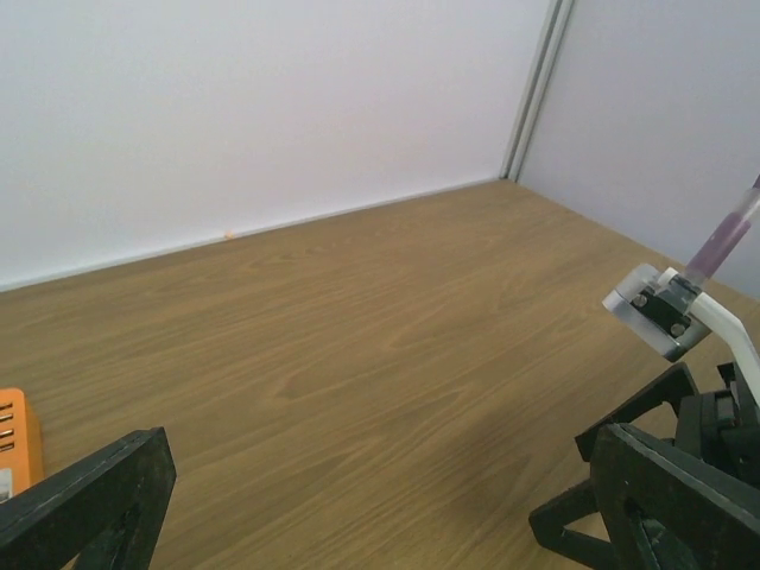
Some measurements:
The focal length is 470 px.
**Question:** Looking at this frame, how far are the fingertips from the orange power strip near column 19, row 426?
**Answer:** 10.6 inches away.

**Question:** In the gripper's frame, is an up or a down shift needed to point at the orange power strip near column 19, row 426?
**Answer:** You'd move down.

